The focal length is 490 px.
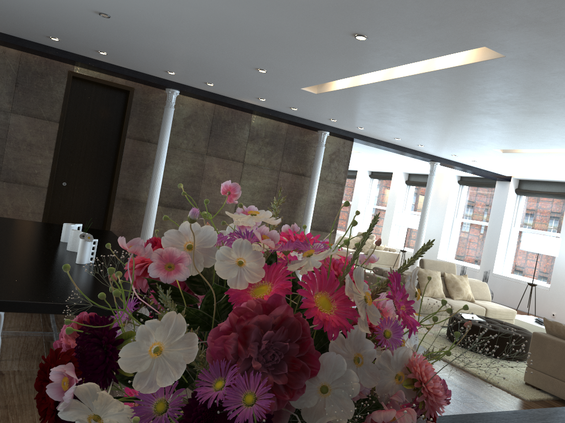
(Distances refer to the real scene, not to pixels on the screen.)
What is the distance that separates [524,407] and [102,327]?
16.3ft

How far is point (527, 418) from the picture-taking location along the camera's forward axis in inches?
60.1

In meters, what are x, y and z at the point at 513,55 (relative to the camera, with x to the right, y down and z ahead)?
(1.92, -1.29, 4.05)

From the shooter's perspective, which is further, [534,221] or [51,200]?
[534,221]

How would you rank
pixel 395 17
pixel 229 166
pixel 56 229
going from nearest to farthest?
pixel 395 17 < pixel 56 229 < pixel 229 166

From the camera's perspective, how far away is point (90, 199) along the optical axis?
7927mm

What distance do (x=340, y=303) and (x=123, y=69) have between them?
24.9 ft

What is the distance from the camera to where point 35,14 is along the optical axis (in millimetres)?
5396

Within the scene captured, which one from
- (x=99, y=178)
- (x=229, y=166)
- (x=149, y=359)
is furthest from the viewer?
(x=229, y=166)

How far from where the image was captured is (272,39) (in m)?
4.79

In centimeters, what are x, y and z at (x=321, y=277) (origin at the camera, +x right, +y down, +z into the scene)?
(4, 7, 49)

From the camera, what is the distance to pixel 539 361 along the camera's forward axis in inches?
199

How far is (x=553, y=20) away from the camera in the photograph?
330 centimetres

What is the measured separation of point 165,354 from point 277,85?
6.52m

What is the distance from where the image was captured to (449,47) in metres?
4.12

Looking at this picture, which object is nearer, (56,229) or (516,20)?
(516,20)

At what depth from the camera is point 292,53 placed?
5.11m

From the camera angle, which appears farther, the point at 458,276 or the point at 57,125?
the point at 458,276

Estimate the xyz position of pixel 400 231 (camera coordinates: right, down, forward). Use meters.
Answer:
(3.65, 0.61, 15.16)

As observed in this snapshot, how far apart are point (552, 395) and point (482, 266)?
24.1 feet

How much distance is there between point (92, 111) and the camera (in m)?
7.80

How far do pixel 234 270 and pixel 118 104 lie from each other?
8.12 meters

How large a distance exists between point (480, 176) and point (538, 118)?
6.09 metres
